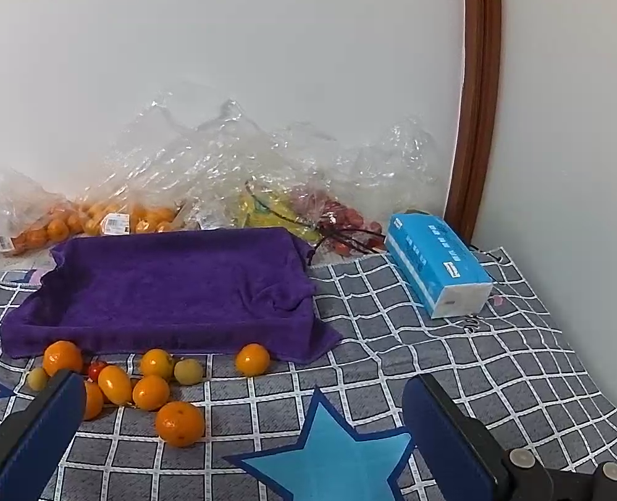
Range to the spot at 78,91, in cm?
52.6
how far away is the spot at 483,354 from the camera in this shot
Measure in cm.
39.4
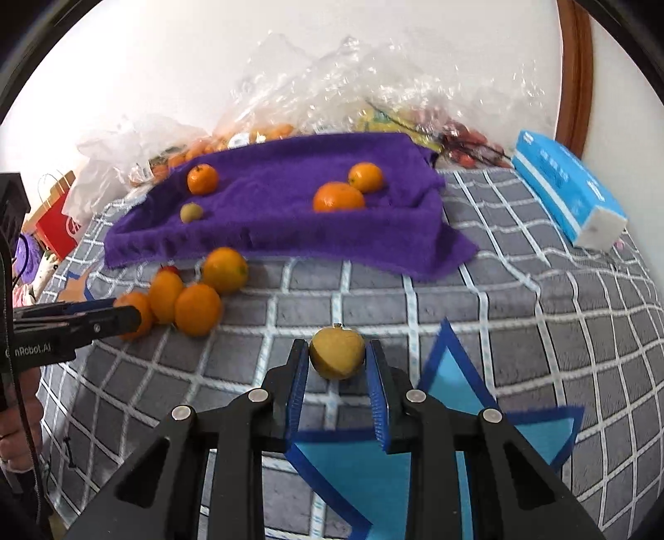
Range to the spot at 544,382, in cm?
10.0
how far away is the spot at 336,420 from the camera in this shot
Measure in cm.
11.4
